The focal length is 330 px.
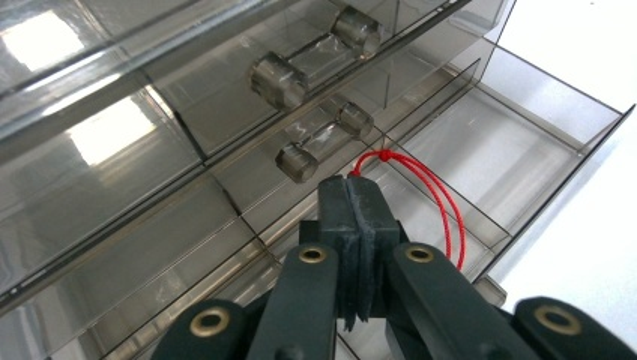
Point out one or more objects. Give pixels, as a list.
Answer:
- red cord (385, 155)

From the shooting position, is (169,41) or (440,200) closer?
(169,41)

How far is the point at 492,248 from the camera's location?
140mm

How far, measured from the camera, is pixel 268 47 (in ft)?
0.246

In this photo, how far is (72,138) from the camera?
59mm

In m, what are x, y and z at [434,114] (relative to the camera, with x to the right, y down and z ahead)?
(0.065, -0.037, 0.181)

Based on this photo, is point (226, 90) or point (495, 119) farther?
point (495, 119)

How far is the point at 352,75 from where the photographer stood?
0.106m

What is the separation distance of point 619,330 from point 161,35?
17.6 cm

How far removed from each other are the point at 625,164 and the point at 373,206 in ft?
0.508

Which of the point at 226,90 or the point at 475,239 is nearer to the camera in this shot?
the point at 226,90

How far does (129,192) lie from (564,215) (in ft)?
0.563

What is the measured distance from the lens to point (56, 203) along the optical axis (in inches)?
2.57

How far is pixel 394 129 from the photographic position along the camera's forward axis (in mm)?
175

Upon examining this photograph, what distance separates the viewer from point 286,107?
7.5cm

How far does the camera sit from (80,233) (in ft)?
0.242

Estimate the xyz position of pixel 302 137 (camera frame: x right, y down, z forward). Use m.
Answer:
(-0.005, -0.014, 0.106)

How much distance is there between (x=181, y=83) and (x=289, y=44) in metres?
0.027
